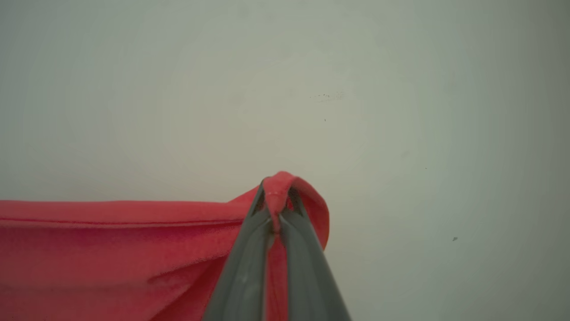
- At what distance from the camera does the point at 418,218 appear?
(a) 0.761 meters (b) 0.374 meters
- b
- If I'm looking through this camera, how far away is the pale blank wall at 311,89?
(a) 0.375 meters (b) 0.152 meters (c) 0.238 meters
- a
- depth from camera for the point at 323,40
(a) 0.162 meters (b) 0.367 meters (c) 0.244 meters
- b
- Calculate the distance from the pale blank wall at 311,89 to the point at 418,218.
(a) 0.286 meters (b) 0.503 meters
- a
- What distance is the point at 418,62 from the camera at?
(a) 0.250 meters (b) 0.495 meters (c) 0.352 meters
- c
